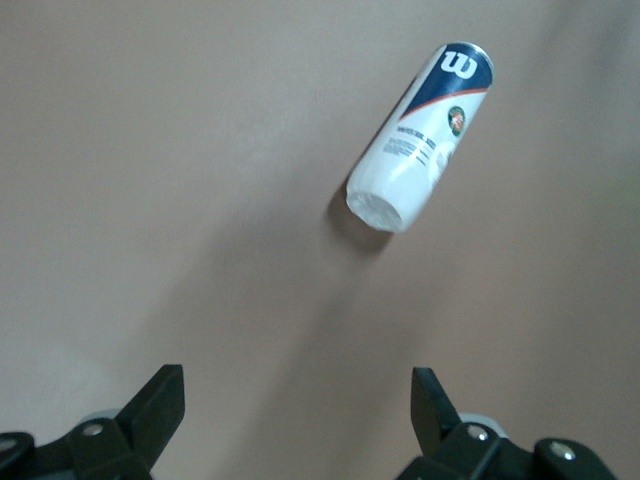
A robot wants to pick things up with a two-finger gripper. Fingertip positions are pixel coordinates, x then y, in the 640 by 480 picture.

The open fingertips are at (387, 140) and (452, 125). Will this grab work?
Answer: No

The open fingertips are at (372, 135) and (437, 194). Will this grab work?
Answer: No

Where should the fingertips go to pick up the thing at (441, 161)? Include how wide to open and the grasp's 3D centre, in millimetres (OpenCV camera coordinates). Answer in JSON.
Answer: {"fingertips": [[389, 103], [452, 159]], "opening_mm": 90, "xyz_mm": [102, -116, 401]}

